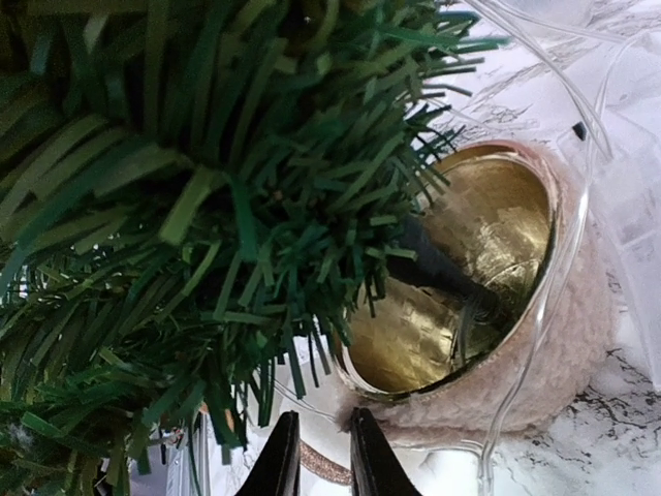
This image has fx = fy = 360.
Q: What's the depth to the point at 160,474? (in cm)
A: 44.5 cm
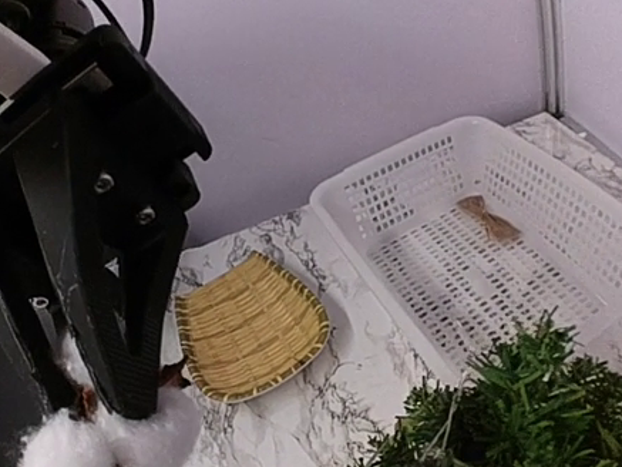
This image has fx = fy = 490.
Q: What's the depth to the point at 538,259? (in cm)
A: 54.7 cm
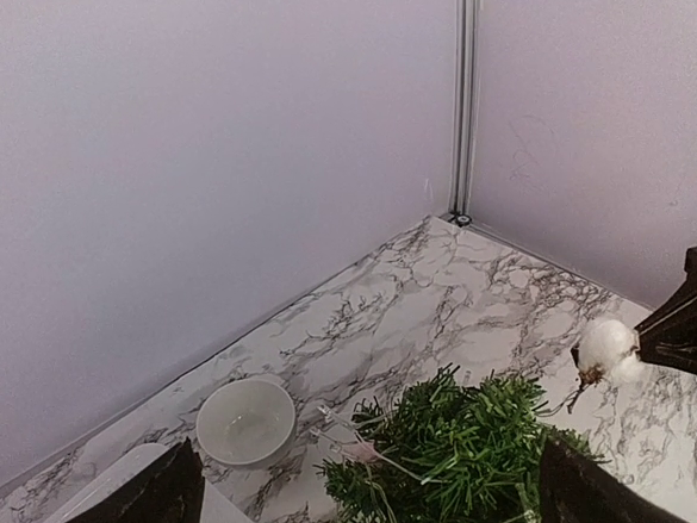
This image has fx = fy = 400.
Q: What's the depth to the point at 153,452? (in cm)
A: 35.0 cm
